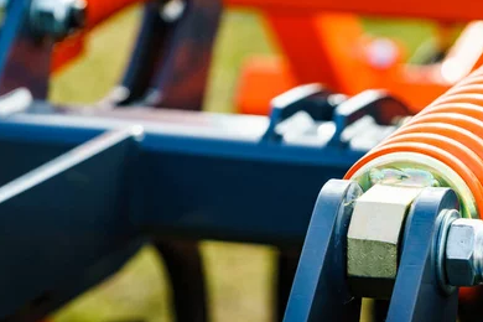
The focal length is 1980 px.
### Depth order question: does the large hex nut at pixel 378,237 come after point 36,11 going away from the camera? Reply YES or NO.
NO

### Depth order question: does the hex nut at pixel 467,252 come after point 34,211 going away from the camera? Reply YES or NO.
NO

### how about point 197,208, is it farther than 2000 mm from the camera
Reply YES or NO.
NO

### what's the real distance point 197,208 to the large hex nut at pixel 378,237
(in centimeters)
40.3 cm

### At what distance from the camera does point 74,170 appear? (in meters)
1.283 m

